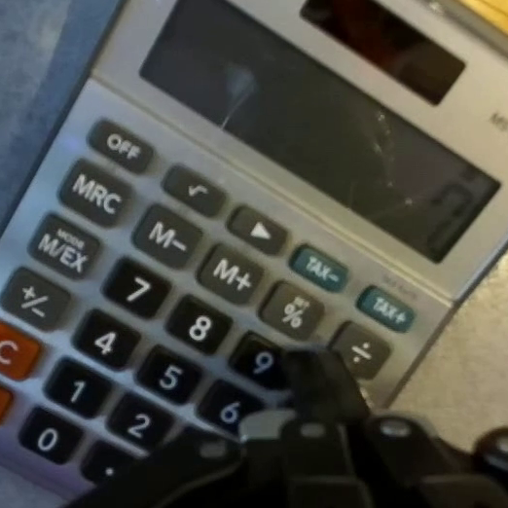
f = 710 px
1. Can you tell me if the display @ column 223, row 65 is too wide for a gripper that opens to 0.91cm?
A. No B. Yes
B
2. which direction does the display need to be dragged to reach the calculator, right or left?
A. right B. left
A
